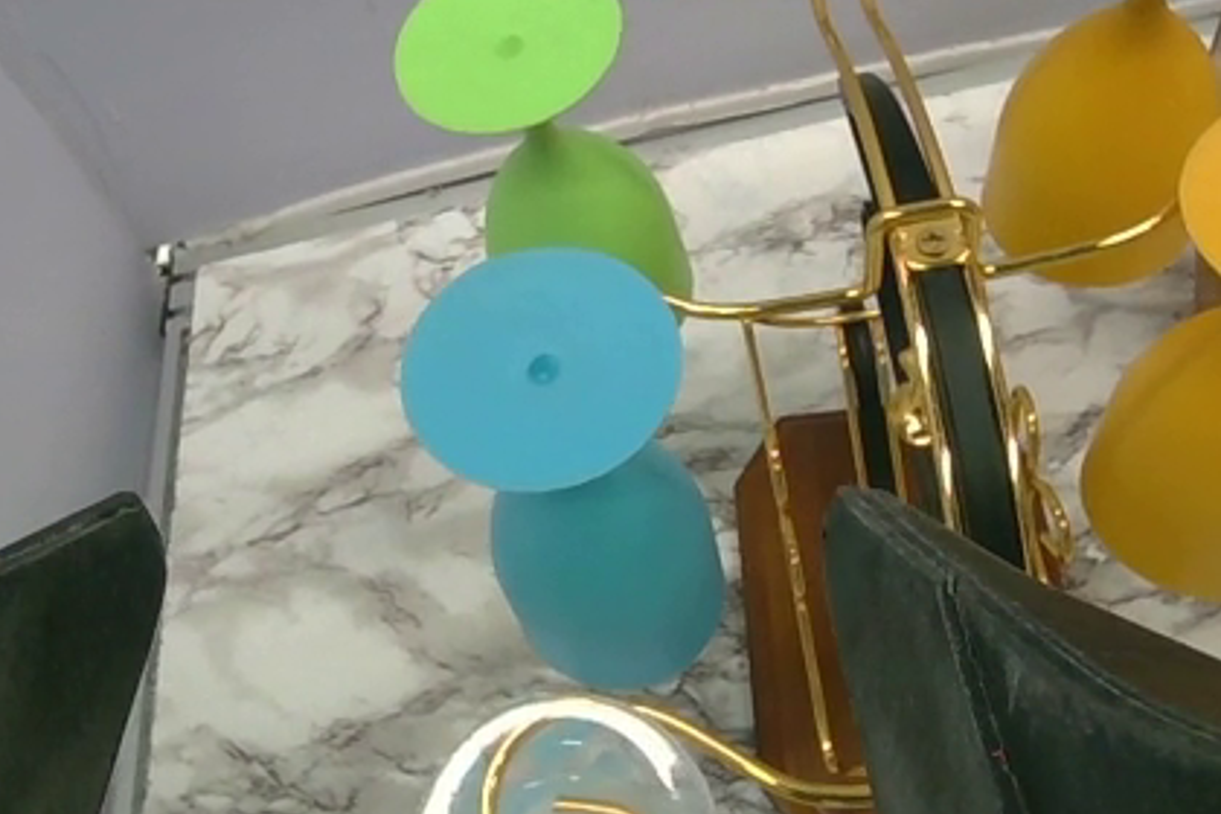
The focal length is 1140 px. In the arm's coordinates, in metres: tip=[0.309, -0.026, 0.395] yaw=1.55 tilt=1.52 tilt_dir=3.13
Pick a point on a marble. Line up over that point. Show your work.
Marble: at (338, 641)
Spot straight below the gripper: (636, 798)
Gap right in the picture ≈ -0.178 m
Gap up in the picture ≈ 0.161 m
Picture right, in the arm's axes = (cos(yaw), sin(yaw)) = (cos(1.55), sin(1.55)) = (0.021, 1.000)
Picture up, in the arm's axes = (-sin(yaw), cos(yaw)) = (-1.000, 0.021)
Move = gap right · picture right + gap up · picture up = -0.178 · (0.021, 1.000) + 0.161 · (-1.000, 0.021) = (-0.165, -0.175) m
New position = tip + move = (0.309, -0.026) + (-0.165, -0.175) = (0.144, -0.201) m
Distance to move = √((-0.165)² + (-0.175)²) = 0.241 m
Already lined up (within 0.02 m)? 0.241 ≥ 0.02, so no
